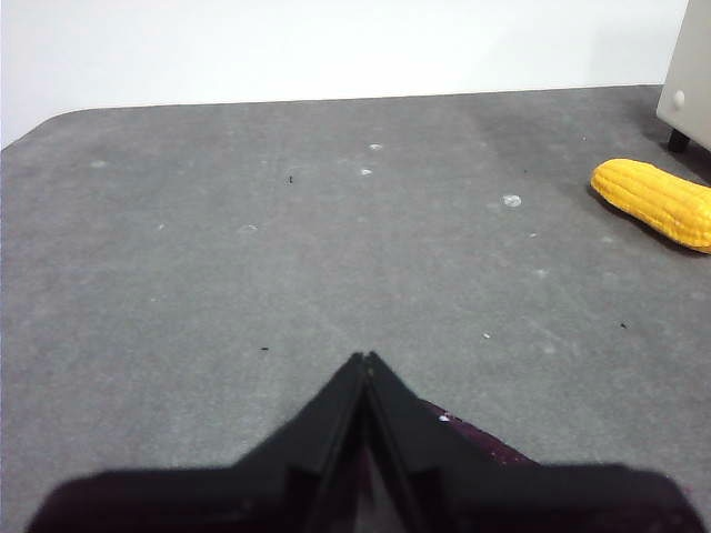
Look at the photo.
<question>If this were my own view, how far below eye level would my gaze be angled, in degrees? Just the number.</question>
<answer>34</answer>
